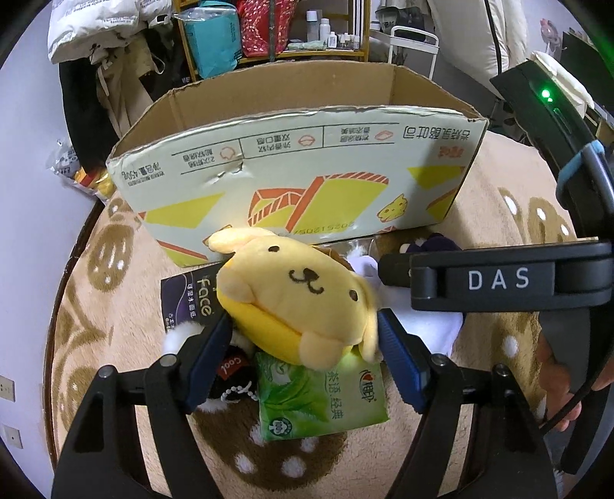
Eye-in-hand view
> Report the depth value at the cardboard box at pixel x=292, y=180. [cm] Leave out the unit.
13.0
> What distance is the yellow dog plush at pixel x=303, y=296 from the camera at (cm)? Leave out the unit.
10.6
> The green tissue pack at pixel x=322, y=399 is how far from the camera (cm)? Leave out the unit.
11.0
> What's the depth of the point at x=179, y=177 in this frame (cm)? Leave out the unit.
11.1
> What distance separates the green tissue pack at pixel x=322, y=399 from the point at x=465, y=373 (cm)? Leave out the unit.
7.7
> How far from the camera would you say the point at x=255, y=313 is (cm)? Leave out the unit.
10.5
